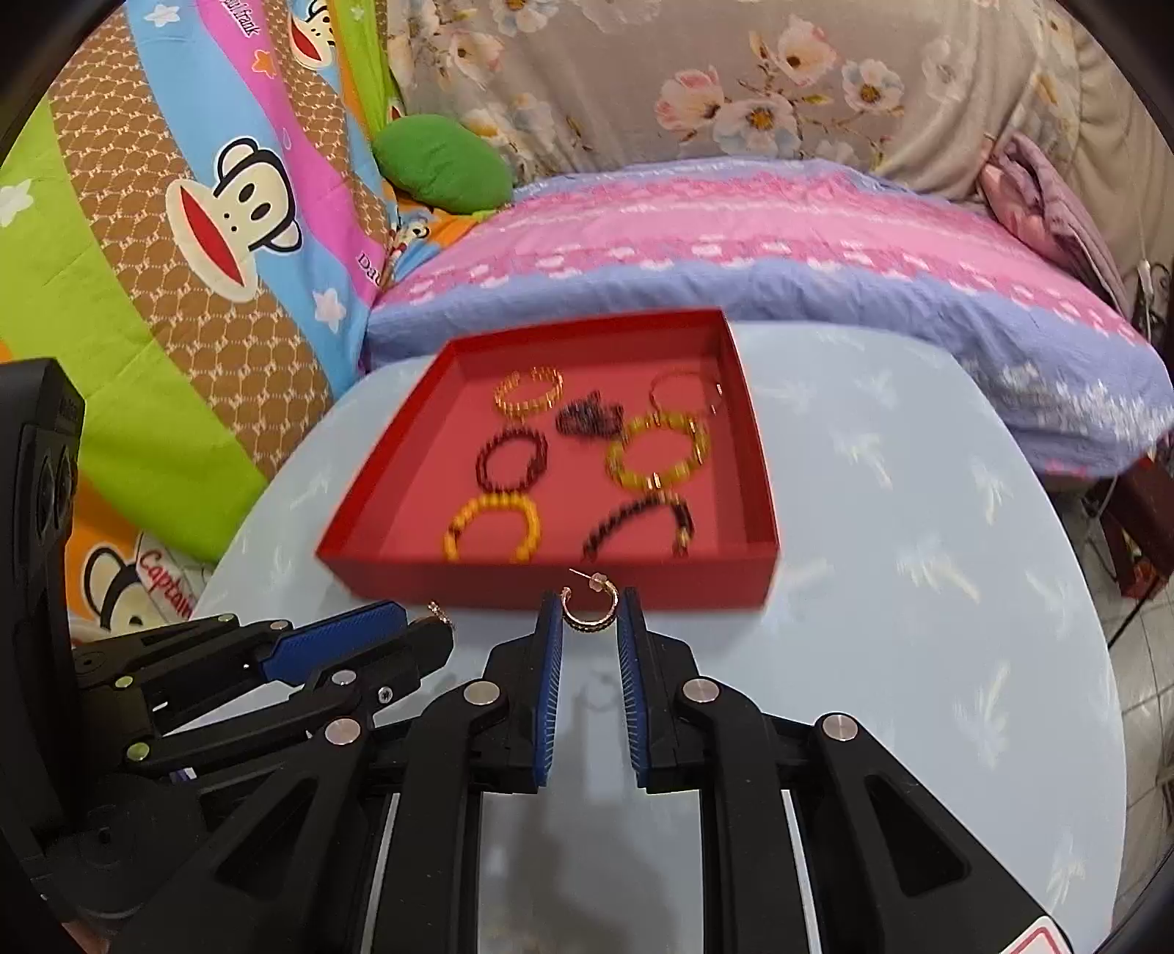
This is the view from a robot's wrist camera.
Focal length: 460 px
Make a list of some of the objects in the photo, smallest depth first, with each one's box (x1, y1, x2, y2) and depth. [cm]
black bead bracelet: [583, 491, 694, 560]; 24.1 cm
gold bracelet: [442, 492, 541, 563]; 28.4 cm
red box: [317, 310, 780, 610]; 28.7 cm
black bead bracelet: [475, 426, 548, 494]; 30.6 cm
gold bracelet: [605, 411, 711, 492]; 30.6 cm
gold bracelet: [494, 366, 564, 420]; 35.6 cm
green pillow: [373, 114, 512, 214]; 72.4 cm

